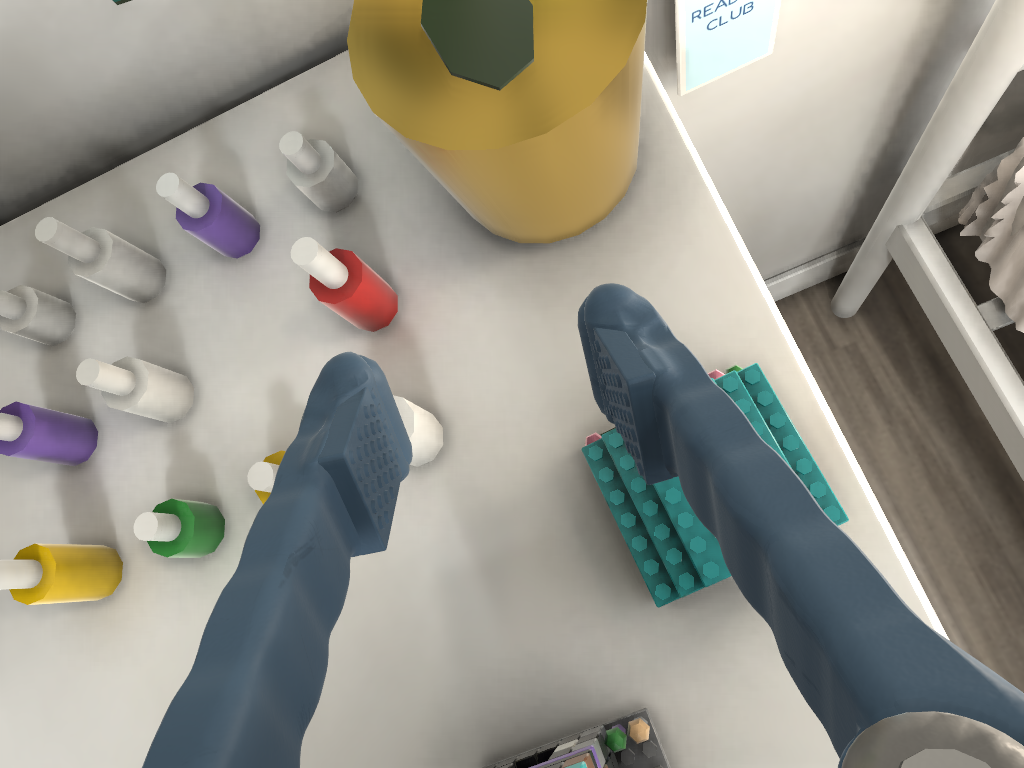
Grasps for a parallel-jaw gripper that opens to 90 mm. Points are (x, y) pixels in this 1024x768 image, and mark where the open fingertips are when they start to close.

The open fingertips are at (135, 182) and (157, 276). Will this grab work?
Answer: No

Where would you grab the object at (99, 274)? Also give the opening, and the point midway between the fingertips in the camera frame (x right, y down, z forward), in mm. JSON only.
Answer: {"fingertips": [[74, 298], [124, 214]], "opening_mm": 47, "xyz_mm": [-202, -62, 359]}

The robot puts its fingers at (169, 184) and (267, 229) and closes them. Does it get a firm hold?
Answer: Yes

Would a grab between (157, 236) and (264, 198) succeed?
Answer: Yes

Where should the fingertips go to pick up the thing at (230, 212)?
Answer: [[181, 255], [240, 177]]

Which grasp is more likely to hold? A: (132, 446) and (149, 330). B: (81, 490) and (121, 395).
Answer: A

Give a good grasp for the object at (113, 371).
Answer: [[121, 435], [158, 341]]

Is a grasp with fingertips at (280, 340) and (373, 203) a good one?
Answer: Yes

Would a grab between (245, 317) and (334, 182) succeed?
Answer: No

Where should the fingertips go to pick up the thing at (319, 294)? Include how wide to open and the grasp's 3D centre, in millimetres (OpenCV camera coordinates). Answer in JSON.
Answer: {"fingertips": [[306, 322], [375, 238]], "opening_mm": 47, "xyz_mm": [-75, -45, 320]}

